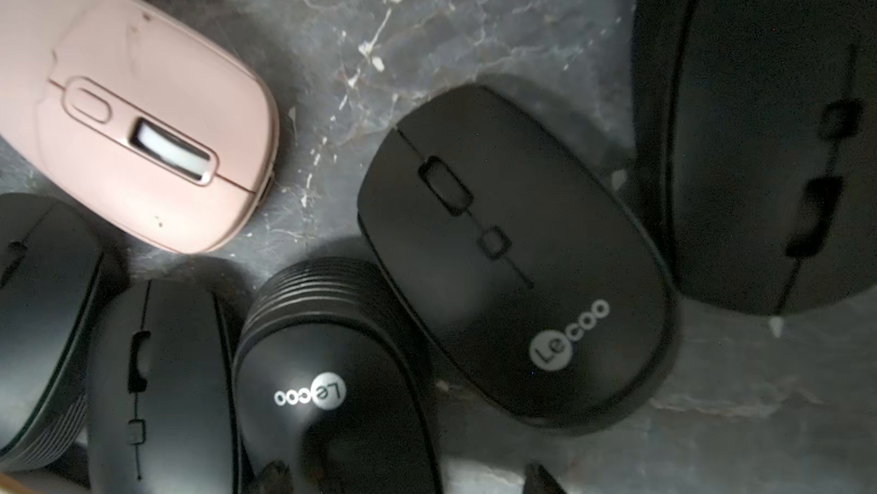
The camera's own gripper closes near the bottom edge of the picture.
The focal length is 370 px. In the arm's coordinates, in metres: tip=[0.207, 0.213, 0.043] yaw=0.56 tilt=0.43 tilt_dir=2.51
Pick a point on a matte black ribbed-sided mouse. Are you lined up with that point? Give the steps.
Matte black ribbed-sided mouse: pixel (341, 412)
Spot straight below the gripper: (417, 458)
Error right in the image ≈ -0.020 m
Error up in the image ≈ 0.014 m
Image right, in the arm's axes = (cos(yaw), sin(yaw)) = (cos(0.56), sin(0.56)) = (0.847, 0.531)
Image up, in the arm's axes = (-sin(yaw), cos(yaw)) = (-0.531, 0.847)
Move = error right · image right + error up · image up = -0.020 · (0.847, 0.531) + 0.014 · (-0.531, 0.847) = (-0.024, 0.001) m
New position = tip + move = (0.207, 0.213) + (-0.024, 0.001) = (0.183, 0.214) m
Length of the move = √((-0.024)² + 0.001²) = 0.024 m
Lined up (within 0.02 m)? 0.024 ≥ 0.02, so no
